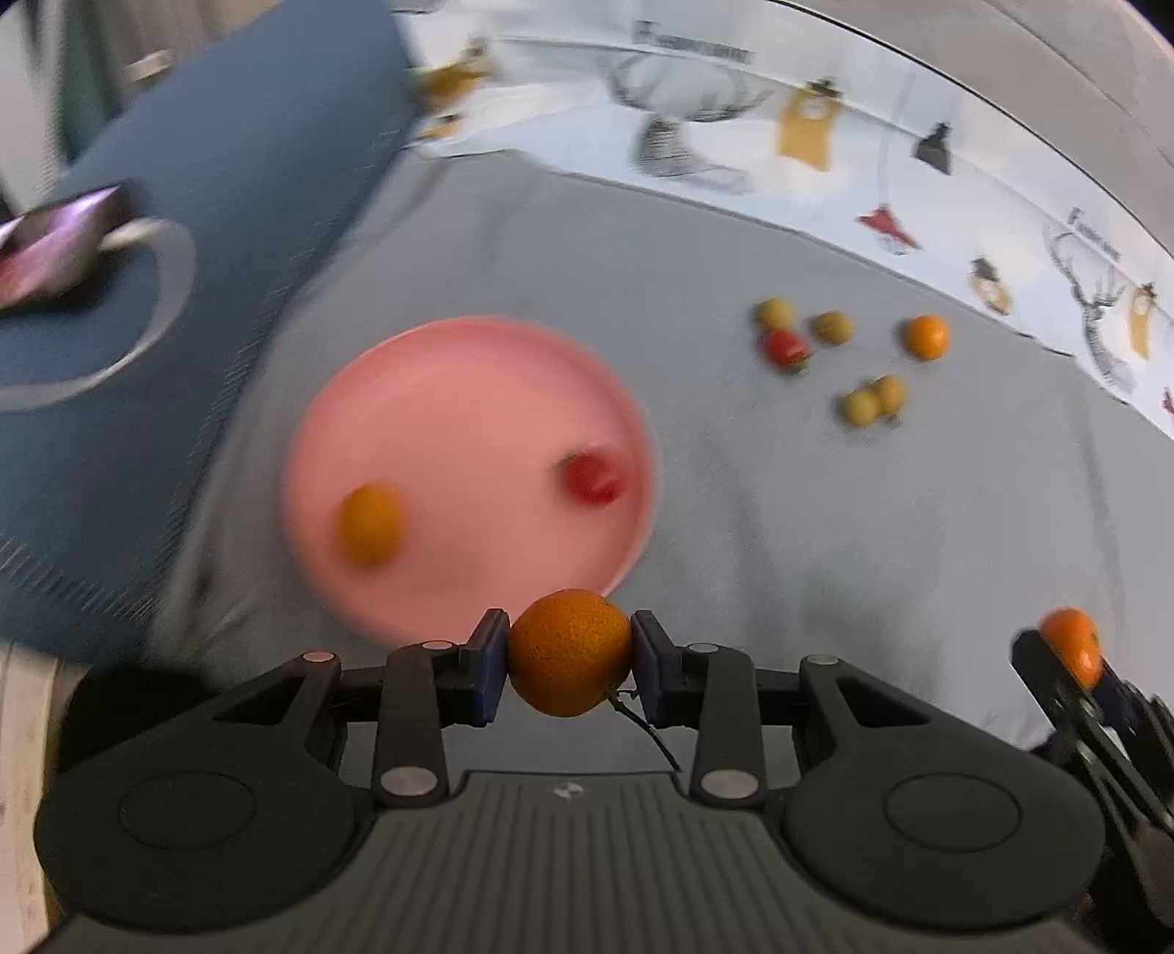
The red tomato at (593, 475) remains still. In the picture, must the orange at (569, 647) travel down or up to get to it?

up

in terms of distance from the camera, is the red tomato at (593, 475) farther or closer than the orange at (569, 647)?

farther

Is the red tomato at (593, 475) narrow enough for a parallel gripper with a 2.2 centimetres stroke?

no

